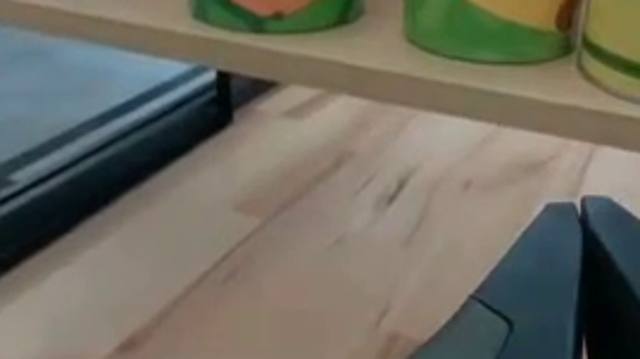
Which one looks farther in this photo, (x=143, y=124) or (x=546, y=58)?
(x=143, y=124)

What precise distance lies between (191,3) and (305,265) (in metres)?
0.157

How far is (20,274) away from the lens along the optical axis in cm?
39.6

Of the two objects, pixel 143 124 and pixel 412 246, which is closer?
pixel 412 246

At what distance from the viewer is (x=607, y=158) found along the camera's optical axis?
469mm

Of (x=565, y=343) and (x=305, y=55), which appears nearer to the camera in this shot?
(x=565, y=343)

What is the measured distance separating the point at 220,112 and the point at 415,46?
0.293 metres

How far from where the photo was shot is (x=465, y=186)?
44.5 cm

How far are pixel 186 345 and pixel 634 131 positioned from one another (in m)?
0.215

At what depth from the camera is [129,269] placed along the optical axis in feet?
1.293

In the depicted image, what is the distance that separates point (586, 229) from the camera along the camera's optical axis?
0.297 feet

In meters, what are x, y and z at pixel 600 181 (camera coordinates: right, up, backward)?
(0.167, -0.003, -0.442)

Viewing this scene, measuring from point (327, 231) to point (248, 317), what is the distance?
71 millimetres

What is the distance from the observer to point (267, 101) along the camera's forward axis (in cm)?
55.6

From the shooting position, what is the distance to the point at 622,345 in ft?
0.258

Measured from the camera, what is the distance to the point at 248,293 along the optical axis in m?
0.374

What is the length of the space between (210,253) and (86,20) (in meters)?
0.153

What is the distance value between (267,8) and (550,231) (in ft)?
0.596

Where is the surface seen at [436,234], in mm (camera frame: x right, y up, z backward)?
(61, -29, -403)

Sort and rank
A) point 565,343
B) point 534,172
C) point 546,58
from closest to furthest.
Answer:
point 565,343, point 546,58, point 534,172

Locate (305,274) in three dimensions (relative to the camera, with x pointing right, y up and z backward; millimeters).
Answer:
(-4, -45, -383)

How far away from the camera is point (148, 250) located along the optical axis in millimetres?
407

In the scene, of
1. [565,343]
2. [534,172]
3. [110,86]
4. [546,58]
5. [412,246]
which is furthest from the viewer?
[110,86]
